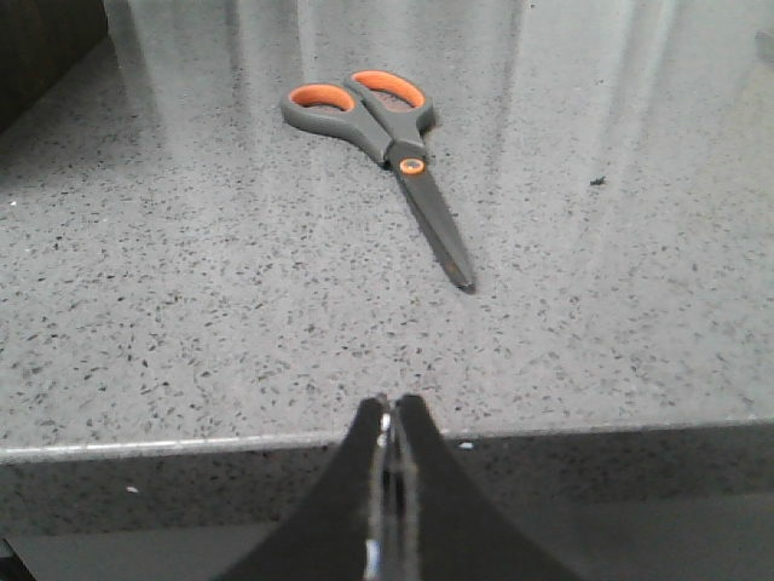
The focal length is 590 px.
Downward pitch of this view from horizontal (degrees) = 39
